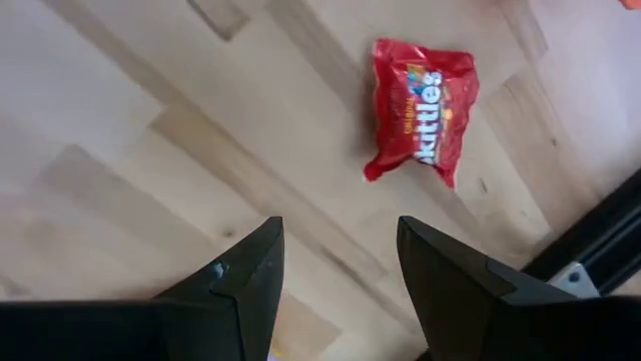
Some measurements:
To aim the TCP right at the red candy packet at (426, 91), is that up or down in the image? Up
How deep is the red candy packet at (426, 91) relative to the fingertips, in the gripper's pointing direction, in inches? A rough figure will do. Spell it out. Three inches
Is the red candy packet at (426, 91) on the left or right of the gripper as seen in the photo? Right
